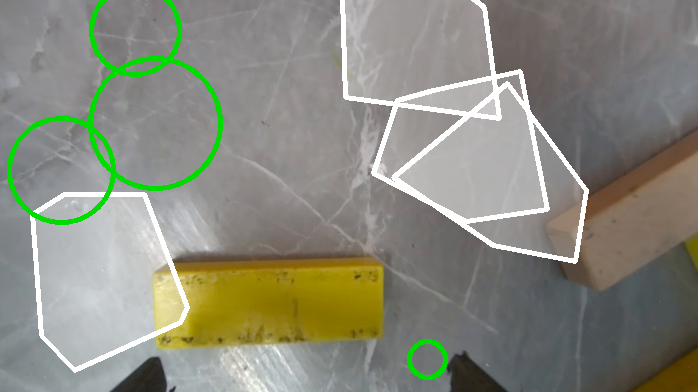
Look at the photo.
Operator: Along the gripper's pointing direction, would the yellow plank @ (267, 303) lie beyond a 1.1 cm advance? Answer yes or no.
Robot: yes
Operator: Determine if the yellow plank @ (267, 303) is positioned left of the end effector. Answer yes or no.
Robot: yes
